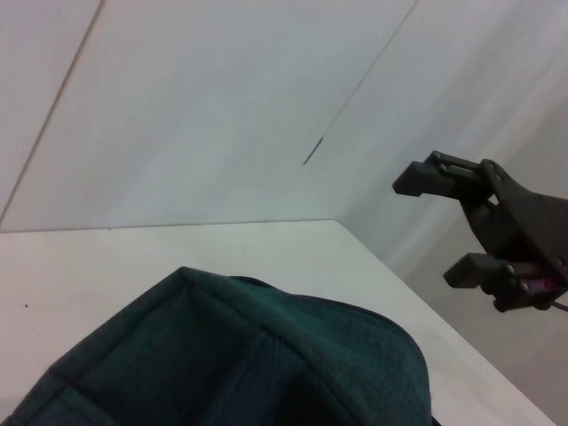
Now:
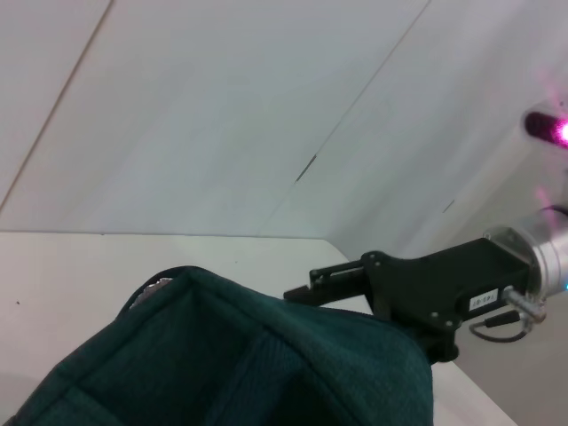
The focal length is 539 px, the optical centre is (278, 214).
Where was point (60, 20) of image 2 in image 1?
[52, 19]
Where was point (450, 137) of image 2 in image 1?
[461, 110]
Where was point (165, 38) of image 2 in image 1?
[161, 30]
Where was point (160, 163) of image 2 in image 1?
[163, 156]
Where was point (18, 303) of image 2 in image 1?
[25, 306]
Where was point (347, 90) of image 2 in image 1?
[352, 70]
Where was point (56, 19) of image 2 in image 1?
[47, 18]
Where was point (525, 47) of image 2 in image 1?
[537, 15]
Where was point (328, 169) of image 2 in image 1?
[336, 151]
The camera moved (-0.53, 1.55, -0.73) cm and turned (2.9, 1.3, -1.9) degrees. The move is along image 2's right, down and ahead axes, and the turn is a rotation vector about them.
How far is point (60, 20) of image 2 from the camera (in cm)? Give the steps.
In image 1: (52, 19)
Lens distortion: small
Without the rotation = (52, 19) rotated by (-2.9, -1.3, 1.9) degrees = (48, 40)
Parallax in y = 40 − 20 = 20 px
Pixels from centre = 40 − 214 = -174 px
Depth = (focal length × move down − pixels from centre × move ahead) / parallax = (539 × 1.55 − (-174) × (-0.73)) / 20 = (835.45 − 127.02) / 20 = 708.43 / 20 = 35.4 cm
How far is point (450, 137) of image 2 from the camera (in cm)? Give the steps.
In image 1: (461, 110)
Lens distortion: small
Without the rotation = (461, 110) rotated by (-2.9, -1.3, 1.9) degrees = (449, 145)
Parallax in y = 145 − 137 = 8 px, too small to triangulate
Depth ≈ 98.2 cm
